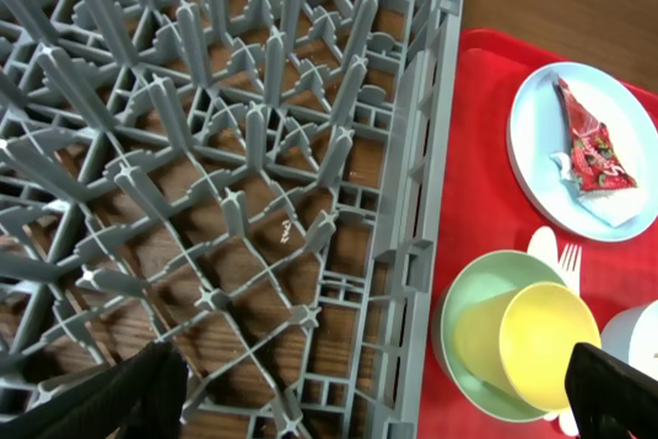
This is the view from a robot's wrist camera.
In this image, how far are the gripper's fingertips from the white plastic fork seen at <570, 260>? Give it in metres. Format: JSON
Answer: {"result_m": 0.320}
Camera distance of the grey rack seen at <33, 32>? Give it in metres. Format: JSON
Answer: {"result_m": 0.262}
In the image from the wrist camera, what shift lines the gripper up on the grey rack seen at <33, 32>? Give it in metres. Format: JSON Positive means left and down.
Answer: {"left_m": 0.227, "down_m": -0.070}
